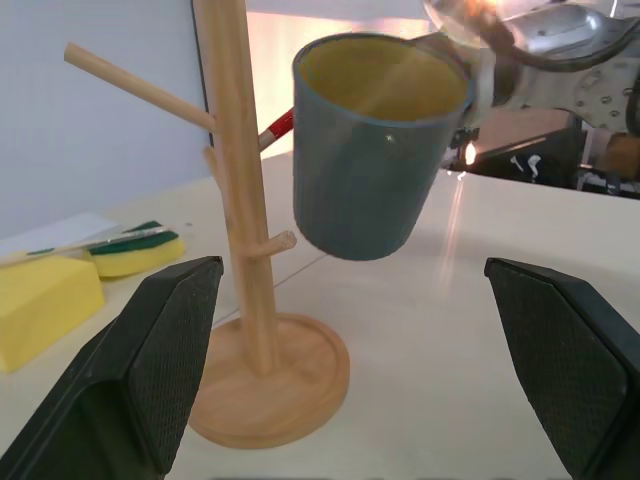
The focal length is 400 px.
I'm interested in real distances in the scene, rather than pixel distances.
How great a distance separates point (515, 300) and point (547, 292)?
0.040 feet

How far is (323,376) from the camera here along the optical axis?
28.9cm

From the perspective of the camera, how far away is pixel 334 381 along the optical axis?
285mm

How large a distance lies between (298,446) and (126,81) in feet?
0.74

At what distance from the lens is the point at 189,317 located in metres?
0.08

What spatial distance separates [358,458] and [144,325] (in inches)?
8.46

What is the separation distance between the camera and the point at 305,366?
29.8 cm

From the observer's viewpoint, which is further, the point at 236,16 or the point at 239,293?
the point at 239,293

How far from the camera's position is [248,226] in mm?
228

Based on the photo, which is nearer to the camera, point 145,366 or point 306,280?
point 145,366

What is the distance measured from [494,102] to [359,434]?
23.6cm

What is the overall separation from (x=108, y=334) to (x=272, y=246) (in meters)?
0.15

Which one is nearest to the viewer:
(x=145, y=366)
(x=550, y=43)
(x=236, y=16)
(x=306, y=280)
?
(x=145, y=366)

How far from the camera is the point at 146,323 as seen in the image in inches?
2.56

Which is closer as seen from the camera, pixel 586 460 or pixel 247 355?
pixel 586 460

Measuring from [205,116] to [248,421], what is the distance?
191 mm

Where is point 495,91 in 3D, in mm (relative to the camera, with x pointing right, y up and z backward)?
(114, 97, -254)

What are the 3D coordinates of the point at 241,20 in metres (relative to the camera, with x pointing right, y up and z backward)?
(-0.037, 0.104, -0.185)

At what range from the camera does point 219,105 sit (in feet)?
0.64

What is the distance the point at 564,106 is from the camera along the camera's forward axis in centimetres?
27.4

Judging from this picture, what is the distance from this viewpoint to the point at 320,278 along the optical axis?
1.380ft

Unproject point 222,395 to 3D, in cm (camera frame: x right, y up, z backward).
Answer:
(-6.8, -10.7, -27.3)

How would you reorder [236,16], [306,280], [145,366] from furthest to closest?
[306,280]
[236,16]
[145,366]
